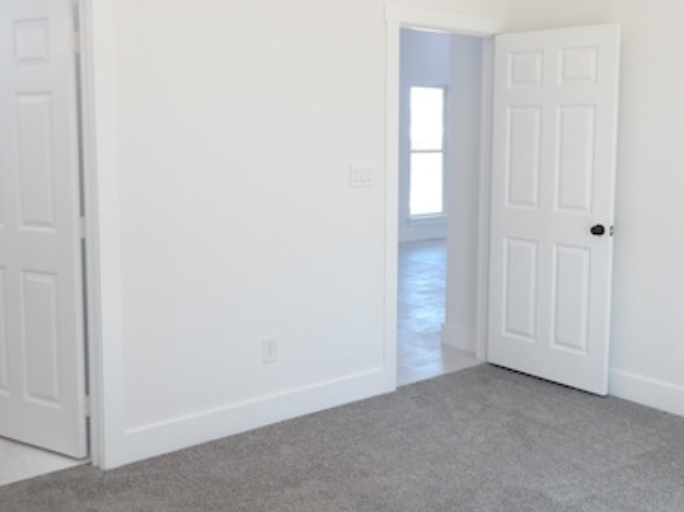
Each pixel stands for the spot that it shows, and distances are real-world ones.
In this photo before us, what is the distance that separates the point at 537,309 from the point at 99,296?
2.49m

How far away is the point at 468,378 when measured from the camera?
14.9 ft

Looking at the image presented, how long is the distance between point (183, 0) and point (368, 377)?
219 centimetres

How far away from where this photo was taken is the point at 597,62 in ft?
13.1

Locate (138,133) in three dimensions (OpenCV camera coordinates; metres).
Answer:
(-0.88, -0.53, 3.26)

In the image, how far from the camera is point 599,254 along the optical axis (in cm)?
413

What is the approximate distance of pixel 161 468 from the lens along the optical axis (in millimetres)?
3375

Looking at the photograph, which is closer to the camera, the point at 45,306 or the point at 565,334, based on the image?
the point at 45,306

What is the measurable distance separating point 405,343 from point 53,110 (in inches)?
114

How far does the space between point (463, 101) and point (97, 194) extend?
263 centimetres

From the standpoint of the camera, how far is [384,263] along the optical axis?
4230mm

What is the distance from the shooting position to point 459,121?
16.3ft

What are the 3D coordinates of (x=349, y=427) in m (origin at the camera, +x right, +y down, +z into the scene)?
(0.04, 0.84, 3.83)

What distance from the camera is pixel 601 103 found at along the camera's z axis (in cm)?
400

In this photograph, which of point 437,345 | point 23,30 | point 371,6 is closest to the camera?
point 23,30

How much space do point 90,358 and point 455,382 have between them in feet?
6.89

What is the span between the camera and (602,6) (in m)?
4.08

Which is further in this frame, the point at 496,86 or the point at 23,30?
the point at 496,86

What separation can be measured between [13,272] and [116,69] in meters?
1.08

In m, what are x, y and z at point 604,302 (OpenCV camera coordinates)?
(1.44, 0.25, 4.15)

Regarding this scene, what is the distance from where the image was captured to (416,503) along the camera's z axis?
120 inches

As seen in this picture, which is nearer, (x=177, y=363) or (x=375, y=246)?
(x=177, y=363)

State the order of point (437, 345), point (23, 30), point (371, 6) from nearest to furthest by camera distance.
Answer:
1. point (23, 30)
2. point (371, 6)
3. point (437, 345)
